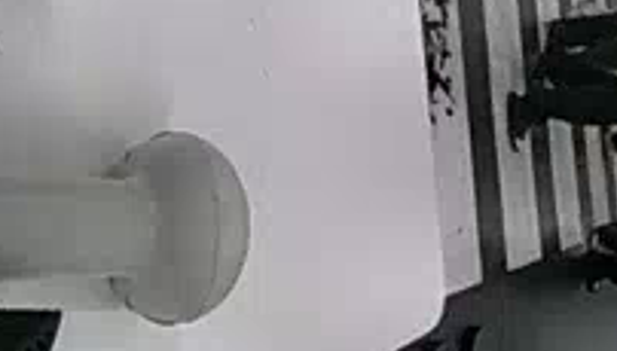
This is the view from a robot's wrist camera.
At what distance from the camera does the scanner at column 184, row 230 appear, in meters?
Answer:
0.220
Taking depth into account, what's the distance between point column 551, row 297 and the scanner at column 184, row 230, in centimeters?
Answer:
362.1
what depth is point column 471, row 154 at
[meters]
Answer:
2.751
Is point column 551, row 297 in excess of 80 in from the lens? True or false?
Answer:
true
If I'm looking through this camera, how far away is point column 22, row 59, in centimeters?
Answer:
24.3
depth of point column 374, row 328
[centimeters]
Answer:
44.6
